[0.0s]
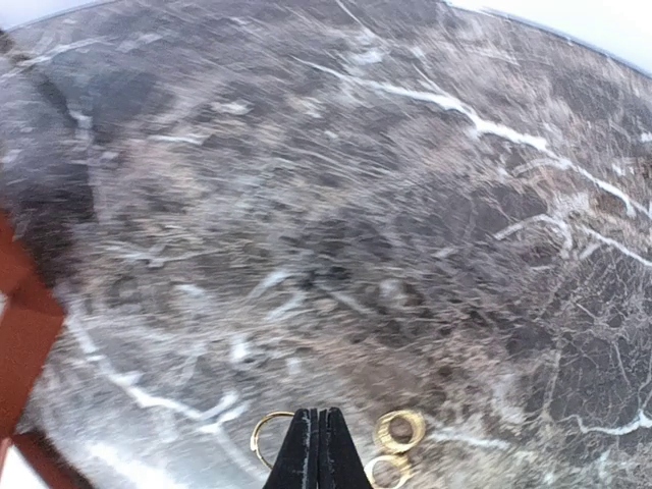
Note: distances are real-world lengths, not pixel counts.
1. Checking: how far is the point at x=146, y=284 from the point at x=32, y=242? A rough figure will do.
13 centimetres.
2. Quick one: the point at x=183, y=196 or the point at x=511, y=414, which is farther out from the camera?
The point at x=183, y=196.
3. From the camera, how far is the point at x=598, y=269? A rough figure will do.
17 centimetres.
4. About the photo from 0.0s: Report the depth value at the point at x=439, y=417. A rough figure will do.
16 centimetres.
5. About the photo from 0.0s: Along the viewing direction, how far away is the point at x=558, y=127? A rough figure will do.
20 centimetres.
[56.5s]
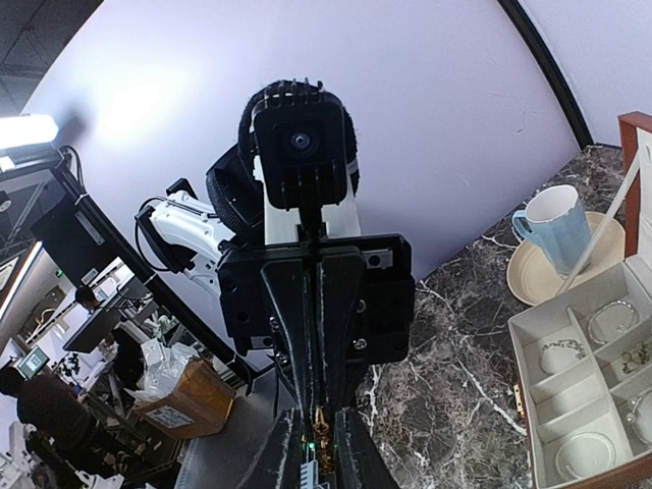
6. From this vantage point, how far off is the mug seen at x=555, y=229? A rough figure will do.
37 centimetres.
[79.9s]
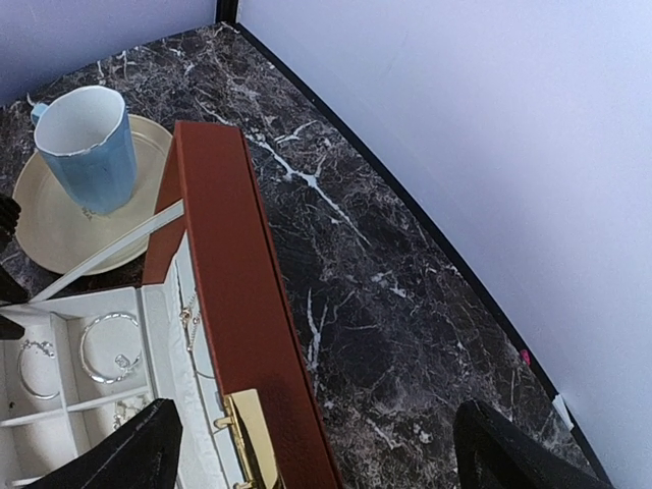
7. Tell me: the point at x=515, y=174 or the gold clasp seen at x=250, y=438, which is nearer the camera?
The gold clasp seen at x=250, y=438.
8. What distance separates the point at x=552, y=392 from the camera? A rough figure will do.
38 centimetres.
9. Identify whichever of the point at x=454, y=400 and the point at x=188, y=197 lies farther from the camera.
The point at x=454, y=400.
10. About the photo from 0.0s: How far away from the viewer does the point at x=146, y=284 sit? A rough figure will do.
20 centimetres.
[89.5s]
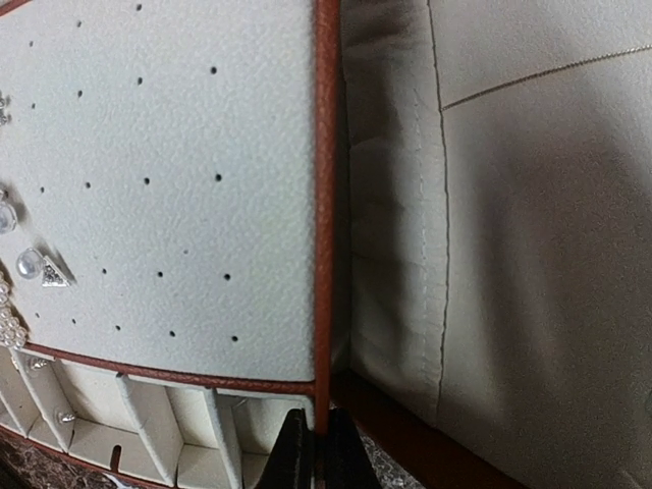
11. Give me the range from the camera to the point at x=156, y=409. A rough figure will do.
9 centimetres.
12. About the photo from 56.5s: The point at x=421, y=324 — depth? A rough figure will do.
59 centimetres.
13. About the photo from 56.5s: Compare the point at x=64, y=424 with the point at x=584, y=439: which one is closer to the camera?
The point at x=584, y=439.
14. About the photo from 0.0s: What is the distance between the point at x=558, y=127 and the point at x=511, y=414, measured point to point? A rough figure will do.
20 centimetres.
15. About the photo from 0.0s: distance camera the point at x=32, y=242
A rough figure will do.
22 centimetres.
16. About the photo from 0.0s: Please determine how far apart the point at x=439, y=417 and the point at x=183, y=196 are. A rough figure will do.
20 centimetres.
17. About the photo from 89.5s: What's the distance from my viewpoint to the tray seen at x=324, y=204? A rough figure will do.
6 centimetres.
